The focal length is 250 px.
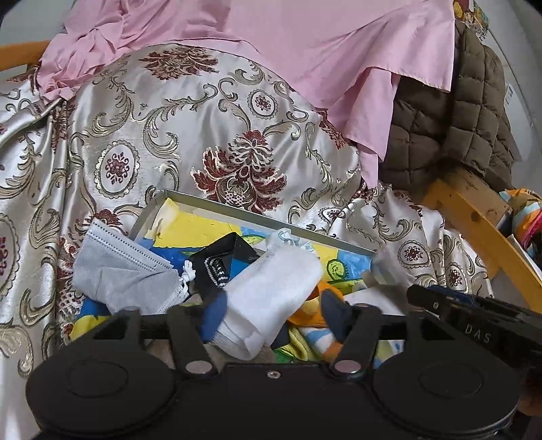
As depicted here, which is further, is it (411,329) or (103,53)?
(103,53)

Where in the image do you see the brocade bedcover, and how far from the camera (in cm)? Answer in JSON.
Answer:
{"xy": [210, 129], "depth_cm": 37.6}

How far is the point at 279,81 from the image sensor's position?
0.51 meters

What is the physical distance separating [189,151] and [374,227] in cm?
43.4

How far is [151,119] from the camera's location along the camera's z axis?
322 mm

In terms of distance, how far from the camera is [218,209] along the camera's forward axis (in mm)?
345

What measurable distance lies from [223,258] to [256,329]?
0.07 metres

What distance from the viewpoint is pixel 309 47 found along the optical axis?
68.5 centimetres

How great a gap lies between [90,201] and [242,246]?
0.680 feet

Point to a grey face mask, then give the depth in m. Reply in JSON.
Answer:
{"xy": [119, 271], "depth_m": 0.149}

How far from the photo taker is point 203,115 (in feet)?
1.21

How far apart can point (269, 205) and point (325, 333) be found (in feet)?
0.91

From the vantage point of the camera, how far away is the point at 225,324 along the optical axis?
175mm

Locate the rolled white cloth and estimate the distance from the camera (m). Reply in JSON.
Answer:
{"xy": [271, 294], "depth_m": 0.190}

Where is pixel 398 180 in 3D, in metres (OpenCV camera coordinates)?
(0.350, -0.152, 0.644)

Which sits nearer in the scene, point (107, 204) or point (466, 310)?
point (466, 310)

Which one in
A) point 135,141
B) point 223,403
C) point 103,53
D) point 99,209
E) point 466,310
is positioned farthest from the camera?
point 103,53

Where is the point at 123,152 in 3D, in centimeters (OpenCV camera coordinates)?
(-20.8, -11.2, 29.1)

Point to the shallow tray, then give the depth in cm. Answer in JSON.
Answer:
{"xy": [257, 217], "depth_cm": 35.7}

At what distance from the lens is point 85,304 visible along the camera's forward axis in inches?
5.71

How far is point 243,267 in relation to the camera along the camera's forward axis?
0.21 metres
